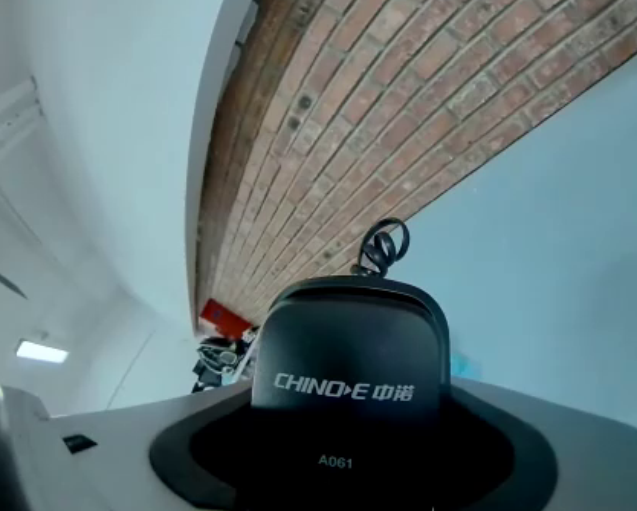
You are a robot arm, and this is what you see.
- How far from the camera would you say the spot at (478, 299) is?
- Around 11.7 inches.
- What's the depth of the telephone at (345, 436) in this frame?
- Around 2.8 inches.
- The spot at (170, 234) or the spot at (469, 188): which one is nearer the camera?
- The spot at (469, 188).
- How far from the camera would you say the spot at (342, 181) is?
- Around 27.0 inches.
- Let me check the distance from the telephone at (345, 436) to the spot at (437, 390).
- Around 1.5 inches.
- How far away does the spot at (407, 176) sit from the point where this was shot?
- Around 23.1 inches.
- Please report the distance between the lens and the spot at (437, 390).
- Around 2.7 inches.
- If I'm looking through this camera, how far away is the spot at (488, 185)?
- Around 16.3 inches.
